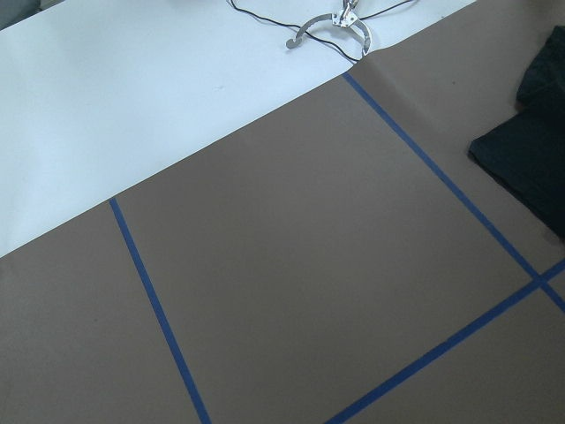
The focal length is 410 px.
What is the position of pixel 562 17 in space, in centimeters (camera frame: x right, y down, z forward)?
(44.8, -31.6, 65.2)

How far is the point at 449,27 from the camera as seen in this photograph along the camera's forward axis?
2.191ft

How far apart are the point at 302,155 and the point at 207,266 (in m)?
0.205

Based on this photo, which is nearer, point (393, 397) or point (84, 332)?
point (393, 397)

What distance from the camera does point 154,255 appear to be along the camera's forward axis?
0.546 meters

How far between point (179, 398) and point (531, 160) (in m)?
0.530

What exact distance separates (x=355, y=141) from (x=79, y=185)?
1.636ft

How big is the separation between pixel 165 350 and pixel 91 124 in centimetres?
52.2

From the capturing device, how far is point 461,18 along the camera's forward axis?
2.214ft

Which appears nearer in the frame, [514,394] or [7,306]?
[514,394]

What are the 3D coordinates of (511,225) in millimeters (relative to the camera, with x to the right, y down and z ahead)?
(282, 14, 507)

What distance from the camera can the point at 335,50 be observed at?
0.819 meters

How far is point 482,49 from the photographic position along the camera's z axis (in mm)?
640

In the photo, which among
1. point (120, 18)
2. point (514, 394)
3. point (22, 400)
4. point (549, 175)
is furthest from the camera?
point (120, 18)

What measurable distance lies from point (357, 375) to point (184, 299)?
224 mm

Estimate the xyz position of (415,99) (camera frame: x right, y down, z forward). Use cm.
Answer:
(19.7, -17.1, 61.1)

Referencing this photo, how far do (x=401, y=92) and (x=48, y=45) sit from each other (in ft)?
2.614

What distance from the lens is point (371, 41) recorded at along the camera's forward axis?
2.690 feet

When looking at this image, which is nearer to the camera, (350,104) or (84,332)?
(84,332)

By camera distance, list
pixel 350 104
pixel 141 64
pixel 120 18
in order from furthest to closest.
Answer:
1. pixel 120 18
2. pixel 141 64
3. pixel 350 104

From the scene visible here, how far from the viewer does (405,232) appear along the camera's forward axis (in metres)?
0.519

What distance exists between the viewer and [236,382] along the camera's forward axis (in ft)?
1.518

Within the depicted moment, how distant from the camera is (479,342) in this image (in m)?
0.452
